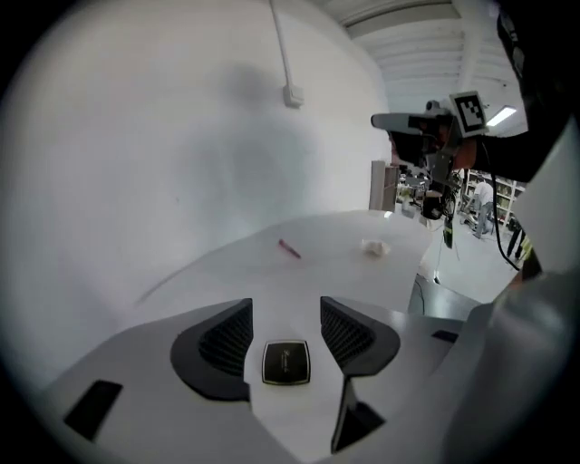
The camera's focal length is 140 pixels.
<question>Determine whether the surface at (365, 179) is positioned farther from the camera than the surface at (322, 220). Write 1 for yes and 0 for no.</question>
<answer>1</answer>
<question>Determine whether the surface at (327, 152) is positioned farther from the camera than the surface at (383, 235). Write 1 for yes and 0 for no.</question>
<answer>1</answer>
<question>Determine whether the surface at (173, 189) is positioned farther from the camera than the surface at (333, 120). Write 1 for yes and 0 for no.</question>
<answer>0</answer>
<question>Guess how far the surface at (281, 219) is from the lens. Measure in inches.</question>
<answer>24.8 inches</answer>
